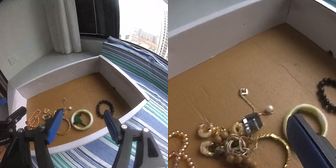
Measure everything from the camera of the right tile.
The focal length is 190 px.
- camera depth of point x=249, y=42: 405 mm
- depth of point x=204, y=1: 517 mm
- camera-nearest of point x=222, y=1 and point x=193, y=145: point x=193, y=145
